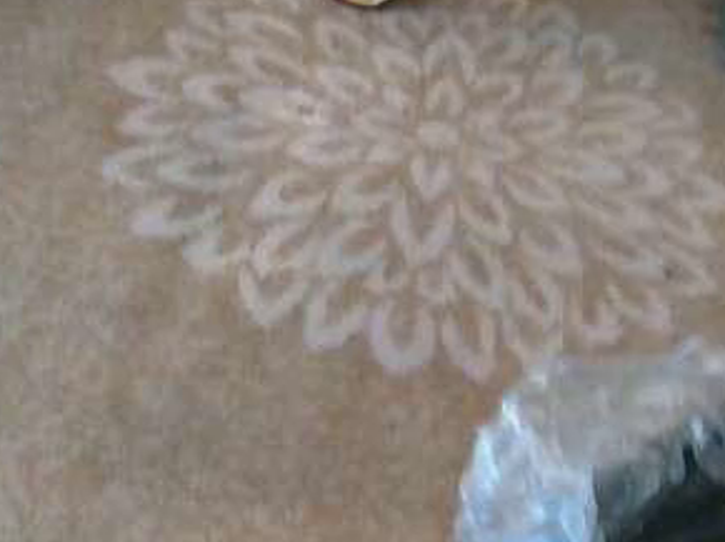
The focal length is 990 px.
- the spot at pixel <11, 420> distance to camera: 54.5 cm
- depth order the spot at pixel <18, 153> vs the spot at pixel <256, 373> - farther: the spot at pixel <18, 153>
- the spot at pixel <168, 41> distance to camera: 78.1 cm
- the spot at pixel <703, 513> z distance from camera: 27.4 cm
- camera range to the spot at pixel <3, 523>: 50.5 cm
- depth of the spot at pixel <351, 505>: 52.9 cm
